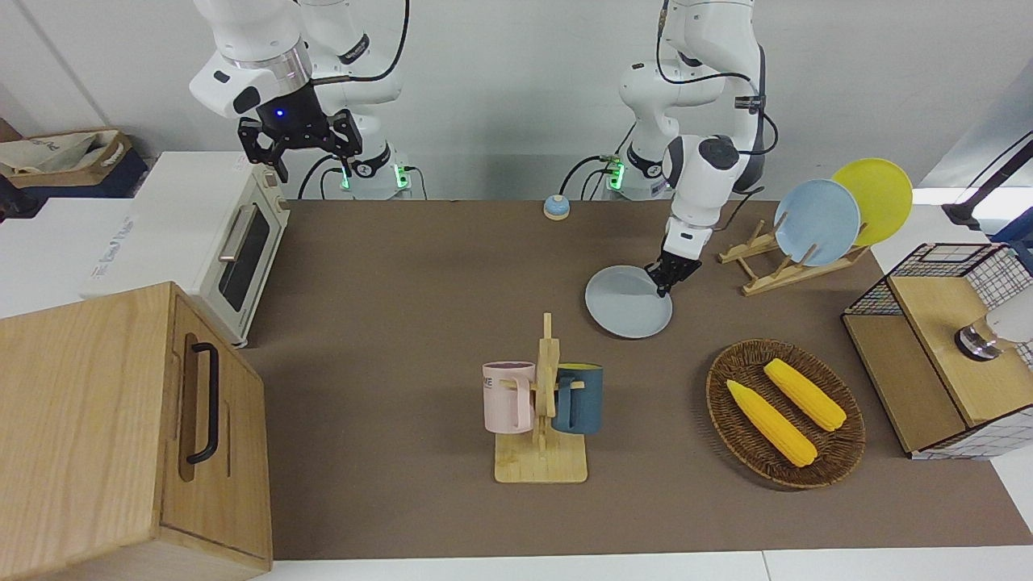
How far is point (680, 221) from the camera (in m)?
0.903
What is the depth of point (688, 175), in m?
0.852
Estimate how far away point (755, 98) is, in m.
0.880
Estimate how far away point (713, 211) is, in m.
0.875
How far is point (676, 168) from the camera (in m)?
0.891
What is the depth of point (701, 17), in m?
0.831
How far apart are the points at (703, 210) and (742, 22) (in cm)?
31.3
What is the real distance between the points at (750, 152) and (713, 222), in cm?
14.7
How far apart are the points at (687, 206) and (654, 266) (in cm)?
16.0
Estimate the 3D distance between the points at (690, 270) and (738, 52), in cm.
41.4
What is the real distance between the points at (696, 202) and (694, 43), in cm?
27.8
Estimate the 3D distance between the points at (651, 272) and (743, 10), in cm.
47.6
